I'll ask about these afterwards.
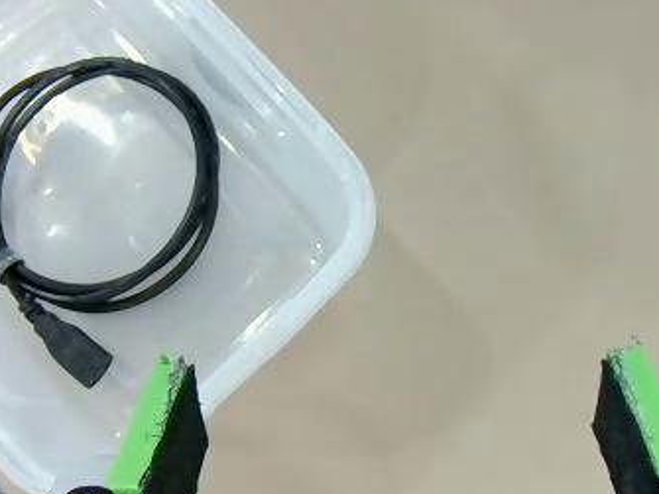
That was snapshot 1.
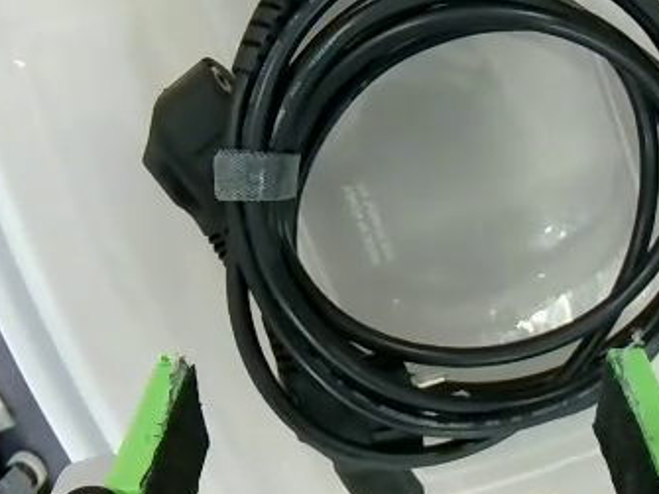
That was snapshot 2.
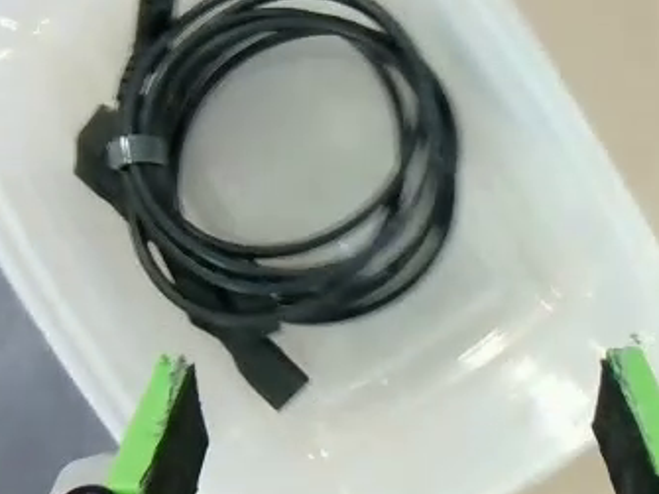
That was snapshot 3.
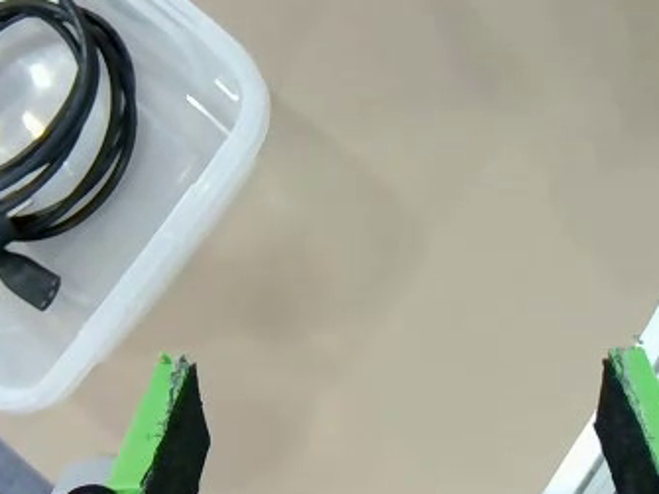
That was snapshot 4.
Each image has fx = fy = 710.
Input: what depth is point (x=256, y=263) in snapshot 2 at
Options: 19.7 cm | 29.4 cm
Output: 19.7 cm
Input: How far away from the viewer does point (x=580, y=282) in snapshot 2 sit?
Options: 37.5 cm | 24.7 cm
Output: 24.7 cm
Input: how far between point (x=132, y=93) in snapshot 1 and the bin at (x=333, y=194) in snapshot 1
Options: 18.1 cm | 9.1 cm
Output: 18.1 cm
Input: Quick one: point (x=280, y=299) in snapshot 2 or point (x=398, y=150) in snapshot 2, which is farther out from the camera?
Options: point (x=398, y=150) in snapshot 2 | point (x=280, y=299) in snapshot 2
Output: point (x=398, y=150) in snapshot 2
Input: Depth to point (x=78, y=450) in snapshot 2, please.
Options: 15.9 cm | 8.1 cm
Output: 15.9 cm
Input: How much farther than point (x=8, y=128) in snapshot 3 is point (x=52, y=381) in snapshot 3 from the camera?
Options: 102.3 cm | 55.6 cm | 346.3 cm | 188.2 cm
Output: 102.3 cm
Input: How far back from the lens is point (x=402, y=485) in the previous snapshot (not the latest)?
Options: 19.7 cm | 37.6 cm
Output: 37.6 cm
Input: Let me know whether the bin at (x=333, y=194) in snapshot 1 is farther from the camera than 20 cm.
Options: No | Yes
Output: Yes
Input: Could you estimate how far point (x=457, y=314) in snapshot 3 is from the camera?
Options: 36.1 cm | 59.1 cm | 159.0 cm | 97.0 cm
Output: 36.1 cm
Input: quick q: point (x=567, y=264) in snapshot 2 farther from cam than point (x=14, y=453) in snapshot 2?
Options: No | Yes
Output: No
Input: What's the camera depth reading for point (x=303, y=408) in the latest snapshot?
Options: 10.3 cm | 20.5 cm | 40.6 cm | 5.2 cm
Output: 40.6 cm
